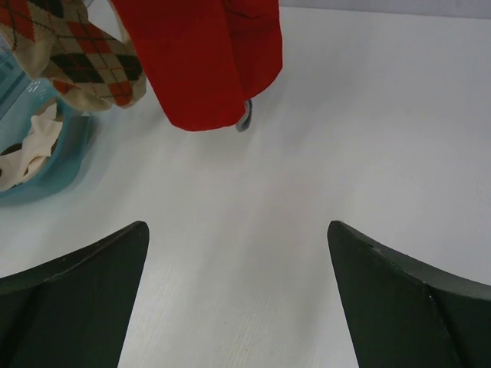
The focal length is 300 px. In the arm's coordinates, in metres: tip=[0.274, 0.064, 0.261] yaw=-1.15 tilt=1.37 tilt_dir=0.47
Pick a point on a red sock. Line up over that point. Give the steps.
Red sock: pixel (203, 61)
Going straight down, the gripper lands at: (283, 297)
Offset right in the image ≈ -0.039 m
Offset up in the image ≈ 0.161 m
Image right, in the arm's axes = (cos(yaw), sin(yaw)) = (cos(-1.15), sin(-1.15)) = (0.408, -0.913)
Image up, in the arm's axes = (-sin(yaw), cos(yaw)) = (0.913, 0.408)
Move = offset right * image right + offset up * image up = -0.039 * (0.408, -0.913) + 0.161 * (0.913, 0.408) = (0.131, 0.101) m
Target = tip + move = (0.274, 0.064) + (0.131, 0.101) = (0.405, 0.165) m
Length of the move = sqrt(0.131^2 + 0.101^2) = 0.165 m
Lined up already (within 0.02 m)? 0.165 >= 0.02, so no
